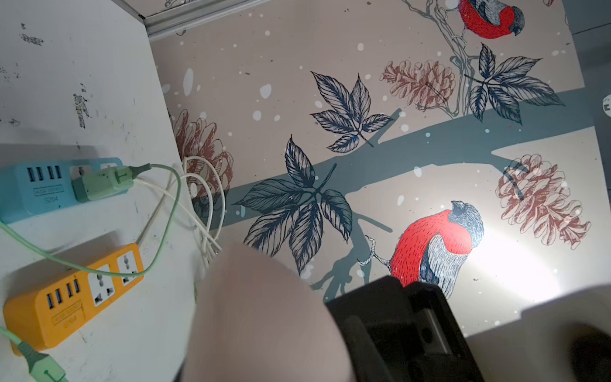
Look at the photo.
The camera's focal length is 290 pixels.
Can the camera see the blue strip right now?
Answer:
yes
Of pixel column 10, row 42 and pixel column 428, row 363, which is a longer way from the camera?
Answer:
pixel column 10, row 42
Please tell me the depth of the green plug @ column 100, row 188 as seen from the camera. Answer in cm. No need to be exact.
Answer:
30 cm
Find the distance between the orange strip and the camera. Answer in cm. No need to be exact.
Answer:
25 cm
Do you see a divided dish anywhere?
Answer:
no
Distance, pixel column 374, row 16 to pixel column 39, row 89 (cm)? No need to be exact.
Answer:
67 cm
